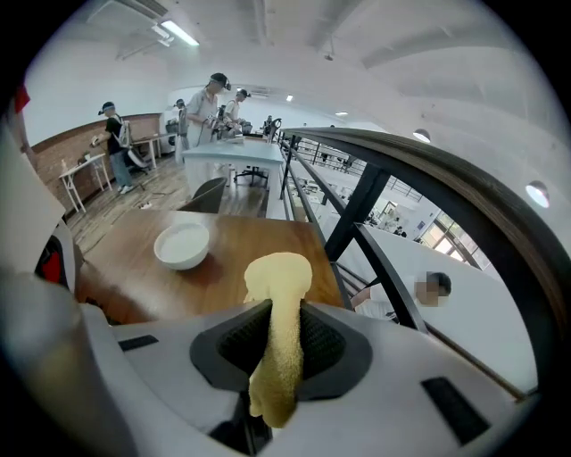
Compute the depth of the bowl at <183, 243> in camera coordinates. In m, please. Digits only. Not visible? Then just say None.
0.22
I need to know: is pixel <172, 233> nearer the camera than pixel <272, 153> is? (yes/no)
Yes.
